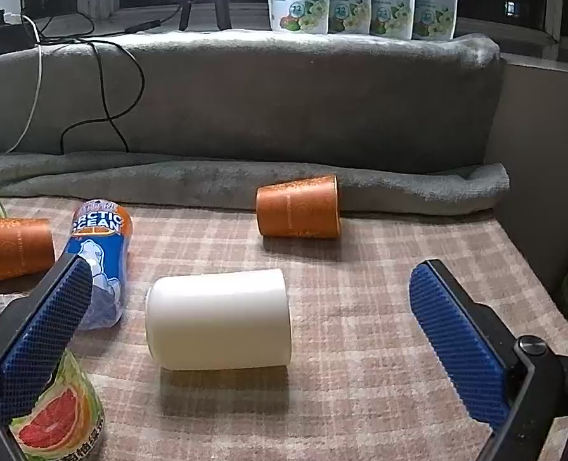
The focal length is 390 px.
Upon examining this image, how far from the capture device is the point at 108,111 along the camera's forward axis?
0.439 m

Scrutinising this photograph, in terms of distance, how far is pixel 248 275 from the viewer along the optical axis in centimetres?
26.9

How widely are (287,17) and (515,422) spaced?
54.2cm

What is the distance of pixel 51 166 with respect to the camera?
449 mm

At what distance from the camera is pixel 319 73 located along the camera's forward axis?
0.418 metres

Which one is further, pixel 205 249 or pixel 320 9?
pixel 320 9

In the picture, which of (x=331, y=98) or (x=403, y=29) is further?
(x=403, y=29)

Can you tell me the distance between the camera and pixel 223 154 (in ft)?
1.552

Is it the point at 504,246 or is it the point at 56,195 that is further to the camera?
the point at 56,195

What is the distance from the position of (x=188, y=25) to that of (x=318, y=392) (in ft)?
1.614

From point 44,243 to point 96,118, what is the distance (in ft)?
0.661

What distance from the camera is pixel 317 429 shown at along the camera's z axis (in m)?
0.240

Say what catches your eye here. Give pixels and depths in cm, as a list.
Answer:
- white cup [219,318]: 24.5 cm
- grey blanket roll [220,180]: 45.0 cm
- grapefruit-label jar [58,415]: 17.4 cm

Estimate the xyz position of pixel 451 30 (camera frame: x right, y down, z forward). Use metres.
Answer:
(0.257, -0.281, 0.486)

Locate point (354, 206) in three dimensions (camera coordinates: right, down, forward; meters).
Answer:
(0.082, -0.026, 0.452)

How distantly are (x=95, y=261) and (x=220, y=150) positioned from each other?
23.6cm

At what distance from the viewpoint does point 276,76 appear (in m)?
0.420

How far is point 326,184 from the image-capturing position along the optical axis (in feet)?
1.266
